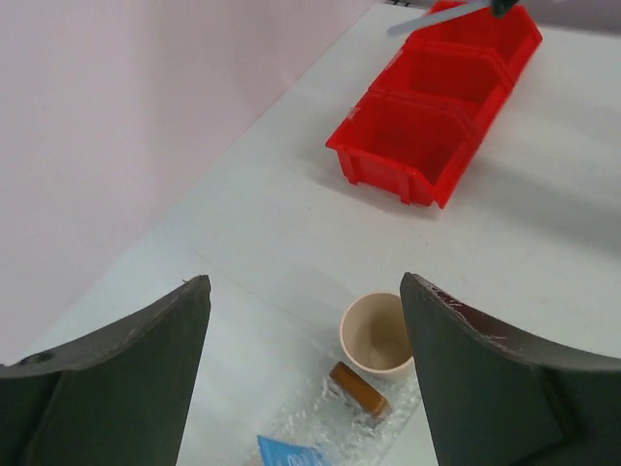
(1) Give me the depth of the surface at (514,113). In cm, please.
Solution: 58.0
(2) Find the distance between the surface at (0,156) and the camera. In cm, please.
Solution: 46.3
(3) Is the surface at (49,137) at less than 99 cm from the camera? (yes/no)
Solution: Yes
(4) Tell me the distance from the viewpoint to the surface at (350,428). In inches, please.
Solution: 16.0
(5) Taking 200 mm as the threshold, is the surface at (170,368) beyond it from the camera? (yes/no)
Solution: No
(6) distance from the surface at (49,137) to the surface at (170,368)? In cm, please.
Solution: 52.1
